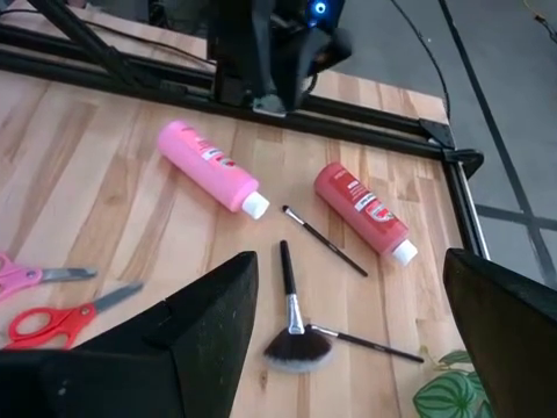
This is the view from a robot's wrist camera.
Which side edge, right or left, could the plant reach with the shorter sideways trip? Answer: Right.
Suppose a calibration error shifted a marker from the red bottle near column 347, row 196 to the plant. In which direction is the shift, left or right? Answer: Right.
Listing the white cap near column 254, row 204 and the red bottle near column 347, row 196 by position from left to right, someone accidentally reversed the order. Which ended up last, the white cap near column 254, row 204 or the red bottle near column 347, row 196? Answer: The white cap.
